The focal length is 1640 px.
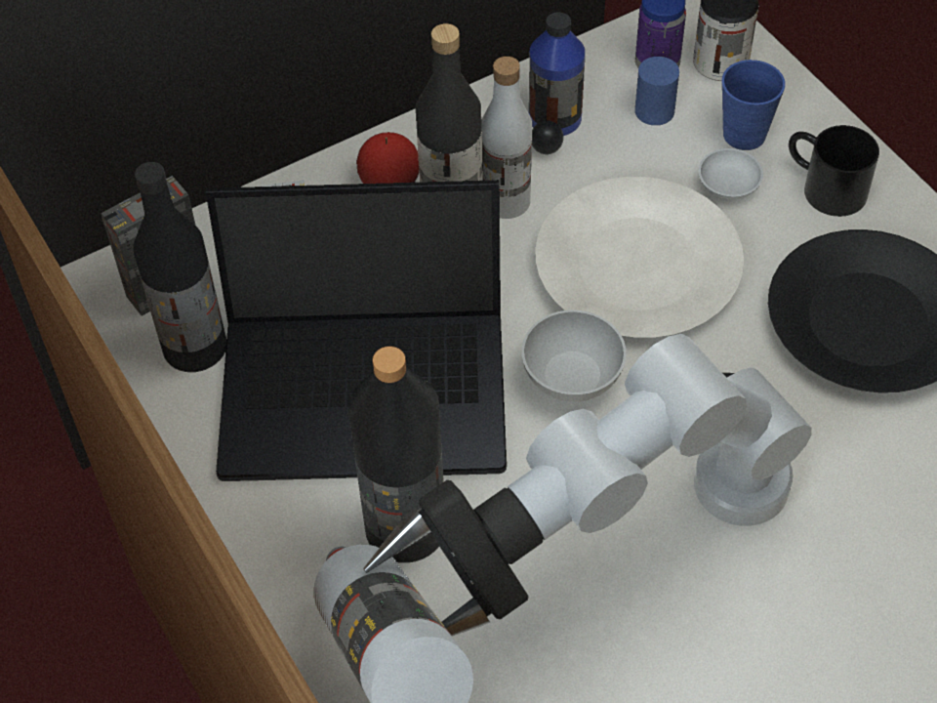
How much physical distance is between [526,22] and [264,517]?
107.7 cm

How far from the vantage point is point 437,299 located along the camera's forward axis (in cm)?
190.1

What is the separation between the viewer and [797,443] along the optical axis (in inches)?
66.05

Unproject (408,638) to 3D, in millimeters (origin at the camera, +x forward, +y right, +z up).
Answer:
(1352, -50, -237)

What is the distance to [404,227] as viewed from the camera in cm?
182.4

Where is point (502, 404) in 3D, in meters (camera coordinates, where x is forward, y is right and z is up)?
(1.847, 0.038, -0.060)

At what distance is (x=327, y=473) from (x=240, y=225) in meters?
0.29

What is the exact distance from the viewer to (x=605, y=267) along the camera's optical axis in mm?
1971

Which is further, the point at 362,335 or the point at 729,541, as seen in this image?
the point at 362,335

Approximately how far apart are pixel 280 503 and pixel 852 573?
0.62 metres

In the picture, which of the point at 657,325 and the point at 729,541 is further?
the point at 657,325

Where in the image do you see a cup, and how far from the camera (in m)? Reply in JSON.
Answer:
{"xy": [750, 102], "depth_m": 2.090}

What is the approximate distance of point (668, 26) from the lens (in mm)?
2085

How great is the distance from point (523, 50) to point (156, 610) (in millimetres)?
1041

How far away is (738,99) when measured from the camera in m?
2.01

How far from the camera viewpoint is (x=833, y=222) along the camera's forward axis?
201.1cm

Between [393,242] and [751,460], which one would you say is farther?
[393,242]

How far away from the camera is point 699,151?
208.4 cm
